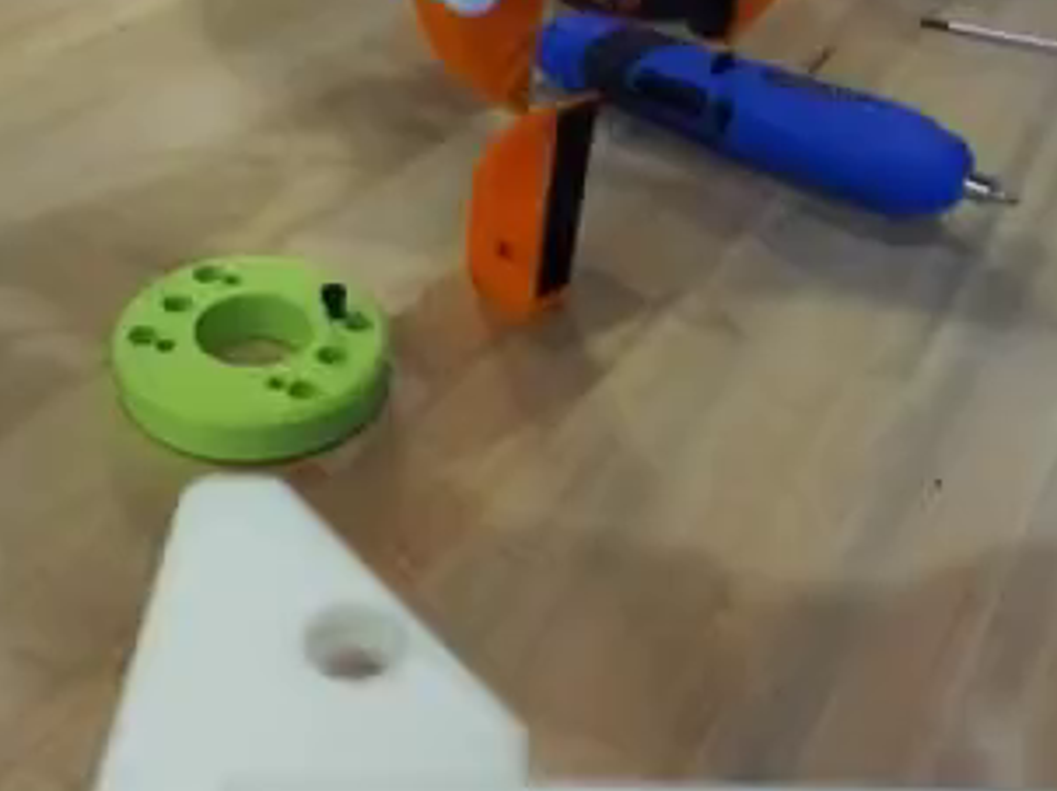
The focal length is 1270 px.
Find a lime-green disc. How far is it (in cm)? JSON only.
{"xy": [253, 337], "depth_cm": 44.0}
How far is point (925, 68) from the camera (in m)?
0.690
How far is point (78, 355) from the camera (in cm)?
42.9
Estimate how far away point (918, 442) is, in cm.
44.2
